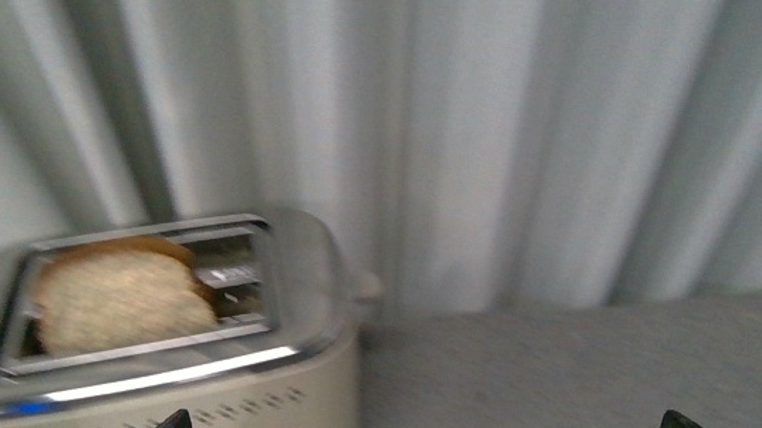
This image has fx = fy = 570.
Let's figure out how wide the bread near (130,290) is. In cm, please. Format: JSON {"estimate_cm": 6.1}
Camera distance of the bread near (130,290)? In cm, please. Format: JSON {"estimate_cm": 32.6}
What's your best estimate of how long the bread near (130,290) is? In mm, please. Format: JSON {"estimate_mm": 91}
